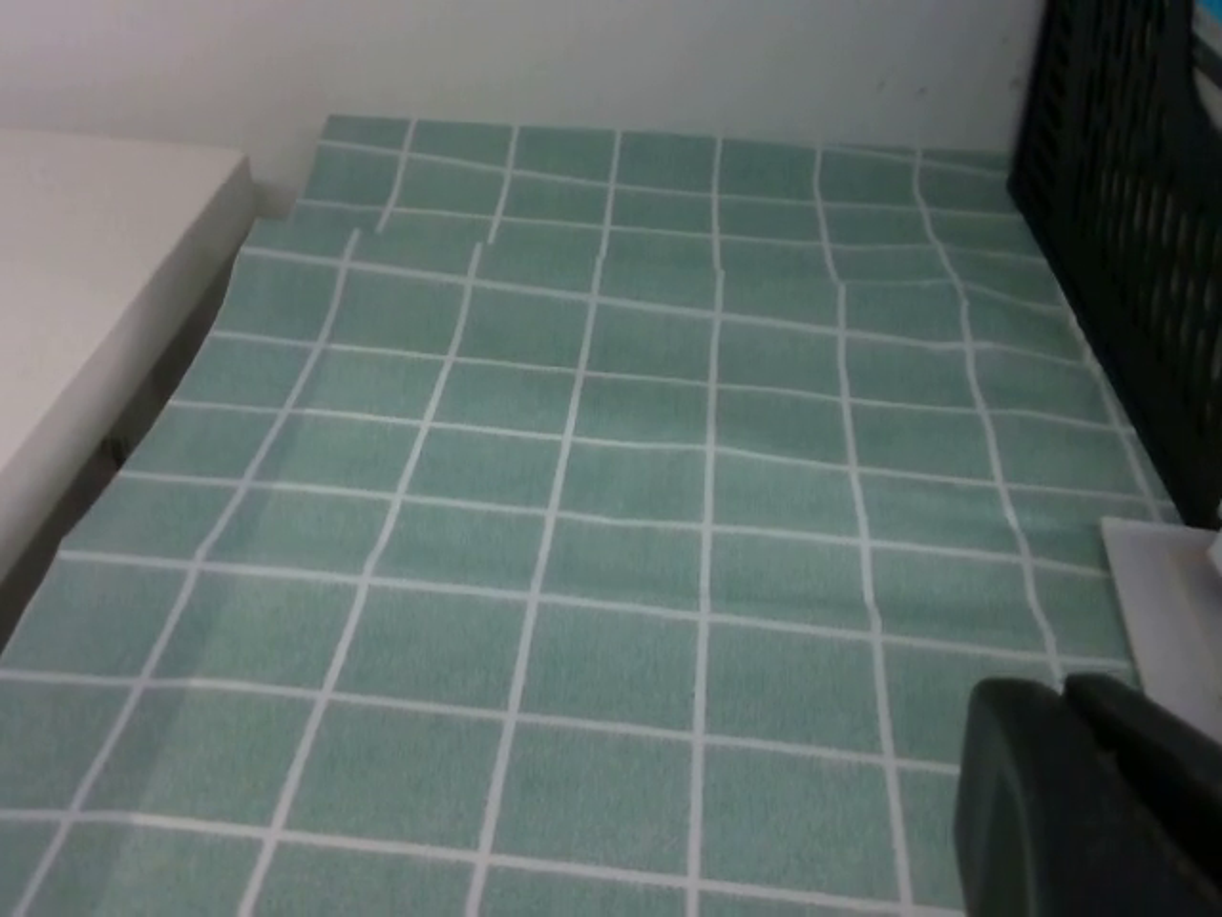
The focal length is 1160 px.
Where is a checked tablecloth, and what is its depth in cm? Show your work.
Position in the image: (573, 497)
Edge pixels: (87, 515), (1097, 518)
Size in pixels = sqrt((1097 - 87)**2 + (518 - 515)**2) = 1010 px
Actual size ~ 33.5 cm
Depth = focal length * actual size / size in pixels = 1160 * 33.5 / 1010 = 38.5 cm
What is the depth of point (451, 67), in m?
0.568
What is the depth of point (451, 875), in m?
0.286
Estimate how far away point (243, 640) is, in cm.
33.8
